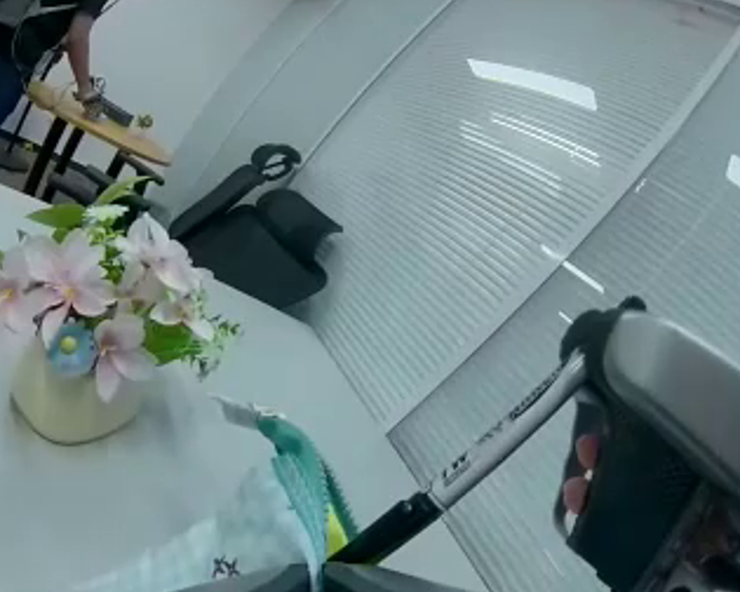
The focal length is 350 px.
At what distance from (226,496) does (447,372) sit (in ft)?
1.907

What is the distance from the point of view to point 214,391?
450mm

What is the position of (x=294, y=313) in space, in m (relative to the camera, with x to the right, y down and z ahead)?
(-0.242, 0.052, 1.142)

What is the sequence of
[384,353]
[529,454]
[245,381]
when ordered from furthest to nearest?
[384,353] > [529,454] > [245,381]

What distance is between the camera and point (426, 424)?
2.512 ft

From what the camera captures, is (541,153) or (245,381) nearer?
(245,381)

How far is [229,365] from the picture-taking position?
53.7cm

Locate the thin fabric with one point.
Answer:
(271, 506)

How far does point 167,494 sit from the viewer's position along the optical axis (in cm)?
25.6

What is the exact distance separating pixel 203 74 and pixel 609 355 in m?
3.631

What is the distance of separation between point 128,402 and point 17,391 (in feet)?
0.330

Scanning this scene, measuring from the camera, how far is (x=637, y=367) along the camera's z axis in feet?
0.278

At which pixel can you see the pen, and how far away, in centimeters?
(492,454), 9.7 centimeters

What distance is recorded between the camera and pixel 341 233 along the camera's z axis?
1.188 metres

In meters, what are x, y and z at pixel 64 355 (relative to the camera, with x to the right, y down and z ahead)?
(-0.203, 0.029, 0.184)

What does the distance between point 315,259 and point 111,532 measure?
105.1 cm

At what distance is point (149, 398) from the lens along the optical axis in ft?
1.128

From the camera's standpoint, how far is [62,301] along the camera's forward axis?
189 millimetres

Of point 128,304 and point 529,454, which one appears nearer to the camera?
point 128,304
